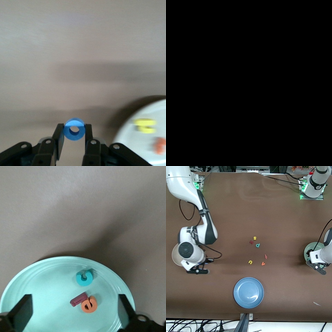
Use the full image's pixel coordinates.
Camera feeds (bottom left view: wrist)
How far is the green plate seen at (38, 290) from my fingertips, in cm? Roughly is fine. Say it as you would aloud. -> Eight centimetres.
